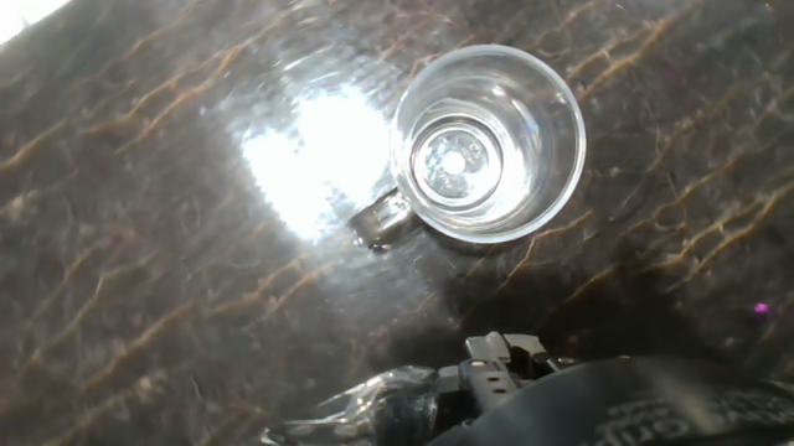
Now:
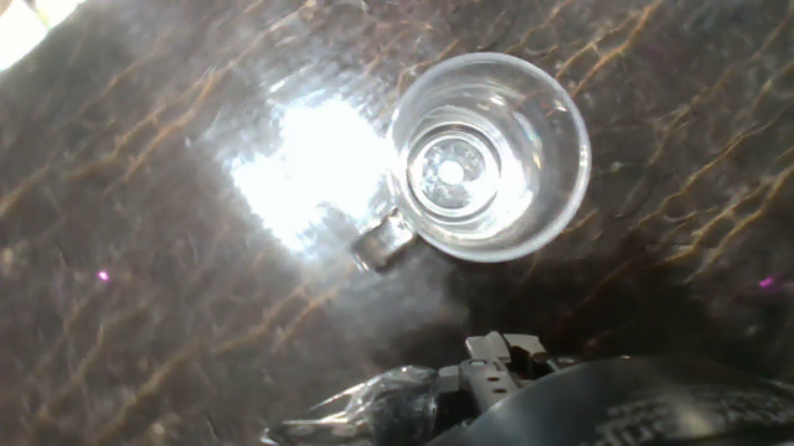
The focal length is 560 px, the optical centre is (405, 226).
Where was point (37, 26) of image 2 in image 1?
out of view
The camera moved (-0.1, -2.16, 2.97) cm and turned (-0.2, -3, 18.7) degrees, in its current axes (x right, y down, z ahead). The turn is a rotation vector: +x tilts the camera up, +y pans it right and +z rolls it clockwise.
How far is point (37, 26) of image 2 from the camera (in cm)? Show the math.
Match in image 1: out of view, so can't triangulate
Depth by eye ~ 35.5 cm
